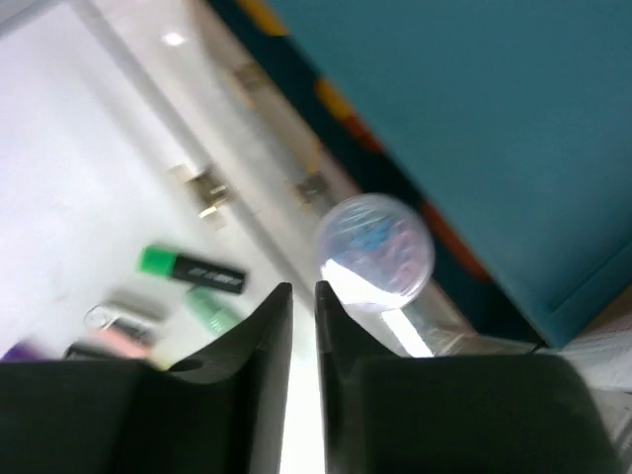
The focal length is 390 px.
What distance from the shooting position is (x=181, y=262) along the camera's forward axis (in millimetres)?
380

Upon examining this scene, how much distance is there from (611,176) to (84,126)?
46.1 cm

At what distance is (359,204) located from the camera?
0.639 ft

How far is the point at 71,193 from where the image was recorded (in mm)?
401

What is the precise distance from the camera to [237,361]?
0.075 m

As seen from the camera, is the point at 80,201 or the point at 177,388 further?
the point at 80,201

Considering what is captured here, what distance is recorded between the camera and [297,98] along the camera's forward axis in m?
0.261

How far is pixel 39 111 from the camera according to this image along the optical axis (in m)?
0.414

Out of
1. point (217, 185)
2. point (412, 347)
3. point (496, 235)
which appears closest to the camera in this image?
point (496, 235)

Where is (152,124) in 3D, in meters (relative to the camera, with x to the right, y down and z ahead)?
(-0.178, -0.123, 0.417)

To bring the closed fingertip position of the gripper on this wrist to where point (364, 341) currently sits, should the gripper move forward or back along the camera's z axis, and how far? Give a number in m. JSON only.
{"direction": "back", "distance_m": 0.061}

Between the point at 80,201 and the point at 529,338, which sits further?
the point at 80,201

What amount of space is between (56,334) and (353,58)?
0.378 meters

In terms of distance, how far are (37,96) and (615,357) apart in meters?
0.534

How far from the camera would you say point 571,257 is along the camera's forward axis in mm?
174

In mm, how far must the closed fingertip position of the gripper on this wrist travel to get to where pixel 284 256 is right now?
253

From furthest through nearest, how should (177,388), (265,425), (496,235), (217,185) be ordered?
(217,185), (496,235), (265,425), (177,388)

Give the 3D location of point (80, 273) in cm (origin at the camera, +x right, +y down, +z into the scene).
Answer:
(-23.8, 3.3, 38.8)

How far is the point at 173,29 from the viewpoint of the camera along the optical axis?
17.19 inches

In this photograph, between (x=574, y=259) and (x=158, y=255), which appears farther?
(x=158, y=255)

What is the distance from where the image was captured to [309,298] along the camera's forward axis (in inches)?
15.52

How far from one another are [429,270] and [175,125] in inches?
13.26

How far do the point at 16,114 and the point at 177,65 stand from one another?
17.7 cm

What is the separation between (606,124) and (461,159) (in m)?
0.076

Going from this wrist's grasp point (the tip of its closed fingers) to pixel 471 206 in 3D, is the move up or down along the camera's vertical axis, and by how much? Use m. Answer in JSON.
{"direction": "up", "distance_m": 0.034}

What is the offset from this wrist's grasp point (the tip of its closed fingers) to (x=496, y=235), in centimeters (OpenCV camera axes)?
(8.5, -2.1, 2.4)

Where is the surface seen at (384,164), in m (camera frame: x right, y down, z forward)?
(0.044, -0.050, 0.257)
